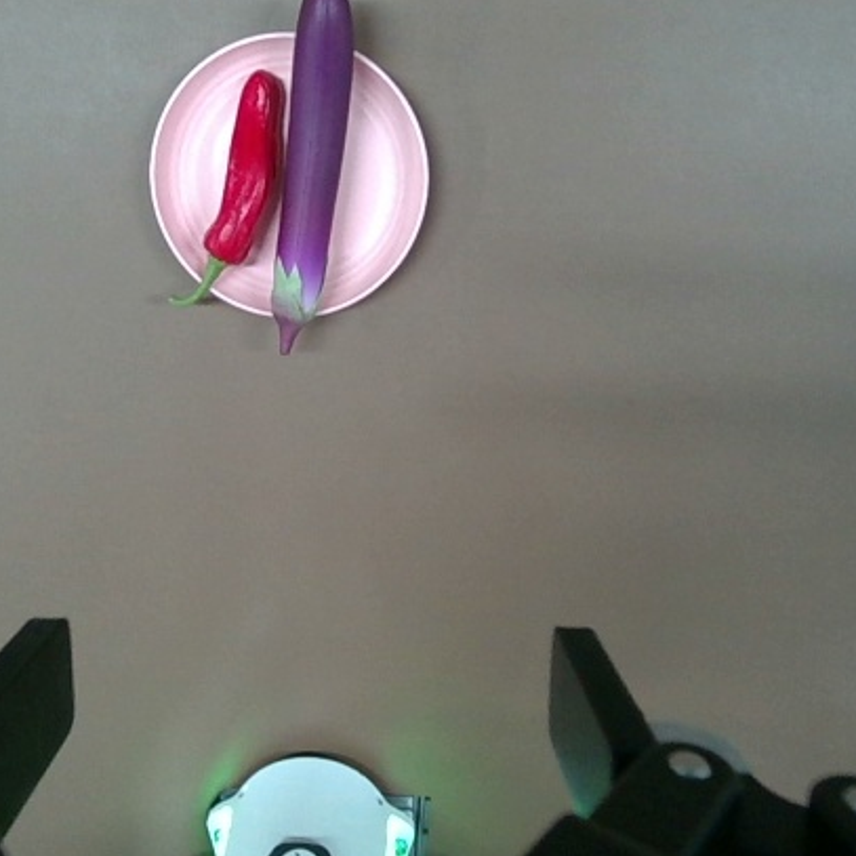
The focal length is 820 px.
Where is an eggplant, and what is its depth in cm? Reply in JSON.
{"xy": [322, 51], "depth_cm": 51.6}
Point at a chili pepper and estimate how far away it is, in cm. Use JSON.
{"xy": [257, 137], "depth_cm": 55.5}
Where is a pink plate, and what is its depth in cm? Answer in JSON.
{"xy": [383, 188], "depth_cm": 59.2}
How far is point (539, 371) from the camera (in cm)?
63.4
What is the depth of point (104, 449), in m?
0.662
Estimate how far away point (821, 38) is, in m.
0.565
